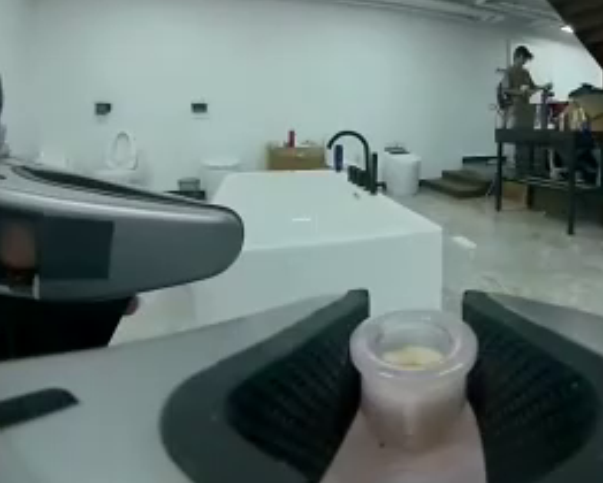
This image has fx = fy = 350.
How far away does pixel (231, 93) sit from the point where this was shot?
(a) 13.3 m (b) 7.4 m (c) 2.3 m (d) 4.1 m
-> d
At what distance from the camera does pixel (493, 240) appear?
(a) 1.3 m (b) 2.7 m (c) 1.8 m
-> b
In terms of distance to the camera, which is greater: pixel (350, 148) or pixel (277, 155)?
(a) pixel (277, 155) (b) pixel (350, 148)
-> b
